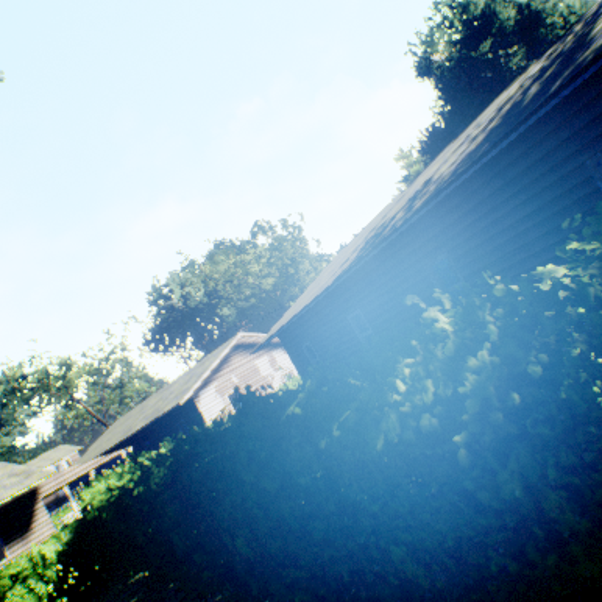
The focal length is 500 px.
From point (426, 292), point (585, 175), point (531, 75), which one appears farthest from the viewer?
point (426, 292)

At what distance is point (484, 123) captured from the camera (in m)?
11.2

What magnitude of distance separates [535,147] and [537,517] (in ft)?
22.9

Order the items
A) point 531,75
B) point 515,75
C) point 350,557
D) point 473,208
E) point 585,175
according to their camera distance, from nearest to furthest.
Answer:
point 350,557, point 585,175, point 473,208, point 531,75, point 515,75

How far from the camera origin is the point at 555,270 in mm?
2942

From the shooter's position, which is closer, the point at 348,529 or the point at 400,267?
the point at 348,529

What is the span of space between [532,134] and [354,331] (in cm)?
967

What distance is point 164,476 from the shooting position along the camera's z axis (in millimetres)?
8305

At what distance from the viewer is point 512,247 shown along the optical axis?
9457 mm

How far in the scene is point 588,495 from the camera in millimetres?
2464

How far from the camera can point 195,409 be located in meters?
32.0

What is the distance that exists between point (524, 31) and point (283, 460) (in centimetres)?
7110

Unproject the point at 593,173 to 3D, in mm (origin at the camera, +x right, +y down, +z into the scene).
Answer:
(4651, -2018, 7409)

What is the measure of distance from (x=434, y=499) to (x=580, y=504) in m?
1.15

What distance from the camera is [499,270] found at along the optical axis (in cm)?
1001

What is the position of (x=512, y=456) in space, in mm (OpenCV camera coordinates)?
(1011, 729, 2349)

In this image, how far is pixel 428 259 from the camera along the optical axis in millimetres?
11796

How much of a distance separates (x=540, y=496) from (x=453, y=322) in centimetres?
103

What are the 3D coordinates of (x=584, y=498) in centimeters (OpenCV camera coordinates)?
(144, 99, 249)

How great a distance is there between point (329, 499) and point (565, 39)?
425 inches

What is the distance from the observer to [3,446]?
84.7m

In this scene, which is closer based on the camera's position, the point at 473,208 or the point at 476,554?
the point at 476,554

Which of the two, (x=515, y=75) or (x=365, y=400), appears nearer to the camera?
(x=365, y=400)
